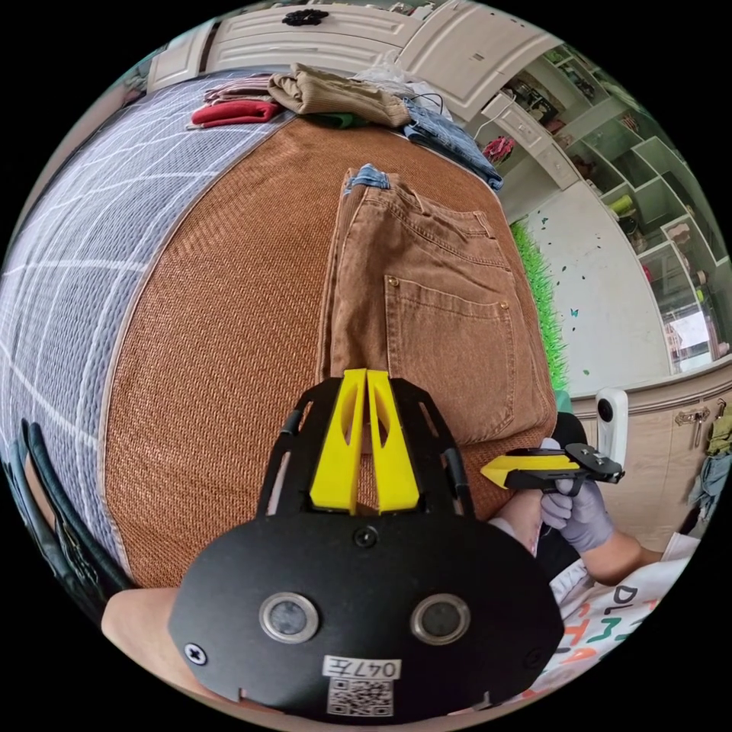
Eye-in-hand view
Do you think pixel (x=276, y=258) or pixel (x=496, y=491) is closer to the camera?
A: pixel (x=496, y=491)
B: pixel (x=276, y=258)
B
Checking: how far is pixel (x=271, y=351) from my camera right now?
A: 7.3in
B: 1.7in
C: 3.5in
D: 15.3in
D
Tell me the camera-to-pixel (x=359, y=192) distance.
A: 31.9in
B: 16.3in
B
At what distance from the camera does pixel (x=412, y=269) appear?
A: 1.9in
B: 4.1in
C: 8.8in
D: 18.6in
D
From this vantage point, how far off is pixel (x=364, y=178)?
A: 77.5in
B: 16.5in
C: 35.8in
B
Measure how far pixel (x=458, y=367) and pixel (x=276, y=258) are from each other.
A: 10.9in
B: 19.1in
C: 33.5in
B
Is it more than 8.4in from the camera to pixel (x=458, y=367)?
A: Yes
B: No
A
